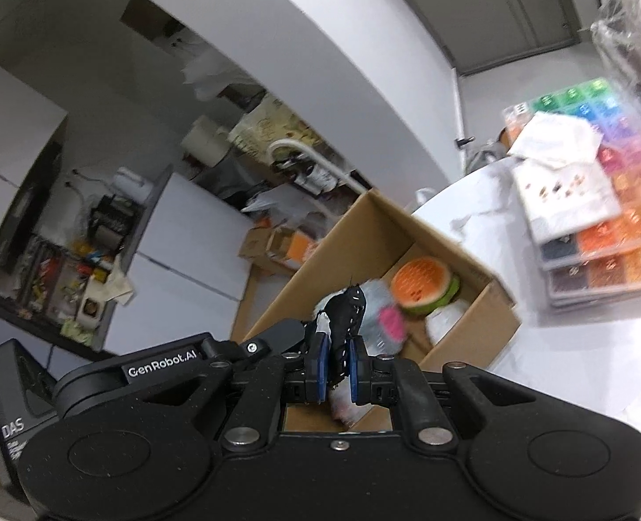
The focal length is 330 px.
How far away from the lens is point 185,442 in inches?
2.02

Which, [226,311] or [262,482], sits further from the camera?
[226,311]

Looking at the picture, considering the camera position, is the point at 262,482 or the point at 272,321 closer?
the point at 262,482

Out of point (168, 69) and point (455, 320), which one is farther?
point (168, 69)

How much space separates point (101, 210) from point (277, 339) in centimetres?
175.6

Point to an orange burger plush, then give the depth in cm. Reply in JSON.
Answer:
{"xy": [423, 284], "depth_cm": 27.7}

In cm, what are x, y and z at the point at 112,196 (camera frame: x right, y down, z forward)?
(-124.4, -37.6, 164.7)

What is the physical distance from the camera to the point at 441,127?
1056 mm

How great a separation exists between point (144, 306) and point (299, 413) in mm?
1362

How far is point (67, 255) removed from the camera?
4.633ft

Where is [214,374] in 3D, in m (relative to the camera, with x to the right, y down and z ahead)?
(-0.030, 0.032, 0.084)

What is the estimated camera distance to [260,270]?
1.896 m

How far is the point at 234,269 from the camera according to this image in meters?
1.771

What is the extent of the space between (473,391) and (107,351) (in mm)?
1556

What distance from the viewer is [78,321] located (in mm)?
1200

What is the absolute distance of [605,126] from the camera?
0.589 feet

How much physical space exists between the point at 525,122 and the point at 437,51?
1455mm

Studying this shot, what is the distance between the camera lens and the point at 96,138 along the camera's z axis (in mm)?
1628

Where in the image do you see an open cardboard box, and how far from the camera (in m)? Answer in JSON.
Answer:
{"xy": [472, 328], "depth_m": 0.187}
